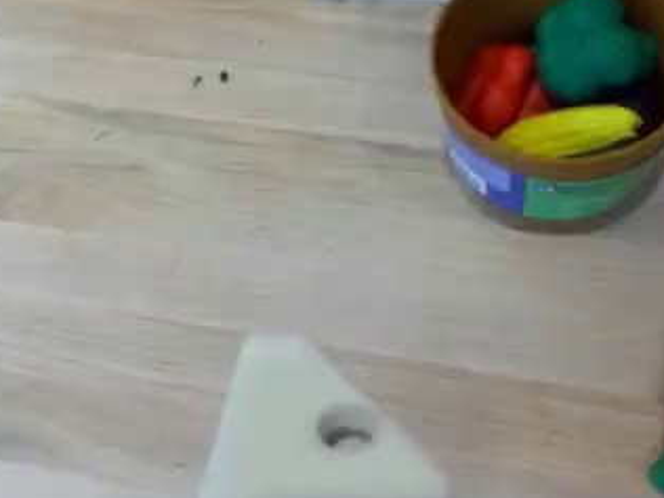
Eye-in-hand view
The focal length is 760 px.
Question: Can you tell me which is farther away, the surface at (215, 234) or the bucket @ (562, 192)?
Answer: The surface at (215, 234).

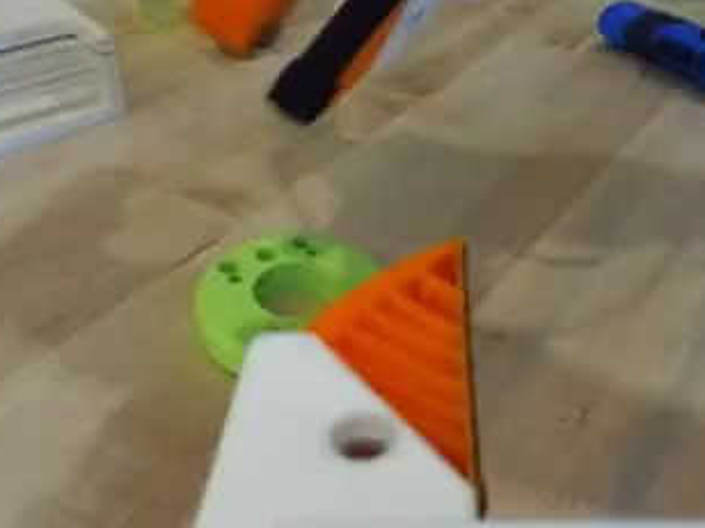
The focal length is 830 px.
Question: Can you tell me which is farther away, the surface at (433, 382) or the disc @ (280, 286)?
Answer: The disc @ (280, 286).

